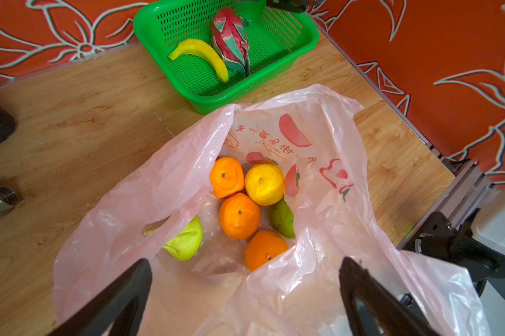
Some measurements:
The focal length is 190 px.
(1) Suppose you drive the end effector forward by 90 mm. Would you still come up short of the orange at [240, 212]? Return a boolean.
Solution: true
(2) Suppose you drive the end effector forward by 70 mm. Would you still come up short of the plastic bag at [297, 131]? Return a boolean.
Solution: true
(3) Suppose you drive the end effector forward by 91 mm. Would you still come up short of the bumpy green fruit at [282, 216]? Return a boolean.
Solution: true
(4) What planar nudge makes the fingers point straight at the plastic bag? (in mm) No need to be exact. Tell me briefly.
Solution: Move the gripper 72 mm right and 7 mm up.
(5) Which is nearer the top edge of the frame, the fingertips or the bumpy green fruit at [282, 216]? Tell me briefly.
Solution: The bumpy green fruit at [282, 216] is nearer the top of the frame than the fingertips.
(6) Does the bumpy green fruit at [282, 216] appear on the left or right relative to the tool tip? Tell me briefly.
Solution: Should be right.
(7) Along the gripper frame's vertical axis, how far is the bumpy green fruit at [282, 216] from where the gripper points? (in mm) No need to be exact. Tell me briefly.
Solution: Move 147 mm down.
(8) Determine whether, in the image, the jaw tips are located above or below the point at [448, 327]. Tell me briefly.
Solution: In the image, the jaw tips are above the point at [448, 327].
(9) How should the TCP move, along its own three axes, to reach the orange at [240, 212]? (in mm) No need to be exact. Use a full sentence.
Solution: Move the gripper 2 mm left, 137 mm down and 196 mm forward.
